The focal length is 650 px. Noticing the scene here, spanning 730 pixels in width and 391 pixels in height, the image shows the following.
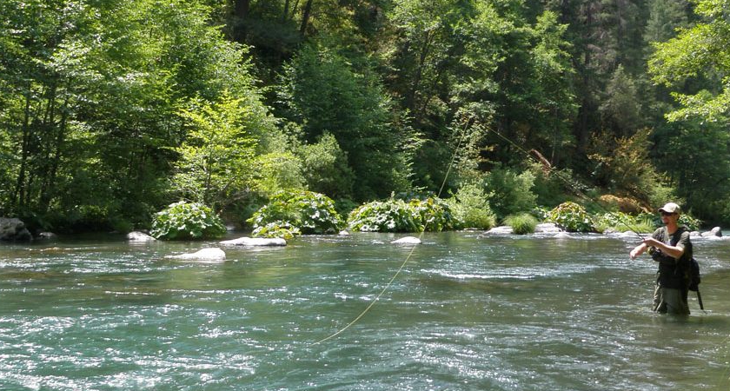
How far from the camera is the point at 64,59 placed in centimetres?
1777

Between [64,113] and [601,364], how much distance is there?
17529mm

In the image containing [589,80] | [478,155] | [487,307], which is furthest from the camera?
[589,80]

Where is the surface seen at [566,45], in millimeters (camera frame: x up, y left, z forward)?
(9391, -12607, 39925)

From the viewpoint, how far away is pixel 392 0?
36.5m

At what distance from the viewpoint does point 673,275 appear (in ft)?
25.2

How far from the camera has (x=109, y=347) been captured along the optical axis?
6271mm

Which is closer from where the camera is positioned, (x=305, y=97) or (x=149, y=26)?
(x=149, y=26)

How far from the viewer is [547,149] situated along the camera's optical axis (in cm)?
4109

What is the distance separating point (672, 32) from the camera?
1801 inches

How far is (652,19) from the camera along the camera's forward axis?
1809 inches

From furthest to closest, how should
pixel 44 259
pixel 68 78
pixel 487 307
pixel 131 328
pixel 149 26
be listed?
pixel 149 26 → pixel 68 78 → pixel 44 259 → pixel 487 307 → pixel 131 328

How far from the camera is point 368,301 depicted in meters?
8.79

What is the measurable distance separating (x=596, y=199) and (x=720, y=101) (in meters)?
21.3

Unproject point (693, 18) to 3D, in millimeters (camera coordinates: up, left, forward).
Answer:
(14241, -26397, 50544)

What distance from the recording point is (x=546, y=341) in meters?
6.57

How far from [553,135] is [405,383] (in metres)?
35.3

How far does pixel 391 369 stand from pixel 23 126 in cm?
1648

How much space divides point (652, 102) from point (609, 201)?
1134cm

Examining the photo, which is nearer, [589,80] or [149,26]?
[149,26]

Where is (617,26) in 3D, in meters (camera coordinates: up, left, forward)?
(11.99, -17.90, 44.93)

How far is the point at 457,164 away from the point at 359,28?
38.9ft
